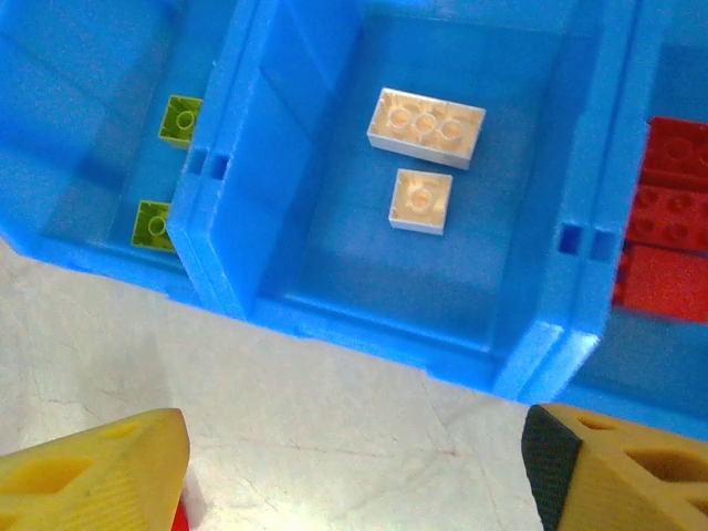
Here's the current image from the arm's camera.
Input: Reading this image like a line of Arabic text, which would you reach first, the green lego located at [178, 126] or the red lego located at [662, 282]?
Output: The red lego.
Input: Trimming a strip off just one side edge, which side, right or left, would you crop to cut out the red lego located at [662, 282] but keep the green lego located at [178, 126]?
Output: Right.
Input: To drag a selection box from the center of the green lego located at [178, 126] to the center of the red lego located at [662, 282] in top-origin pixel coordinates, would the y displacement be negative or positive?
Output: Positive.
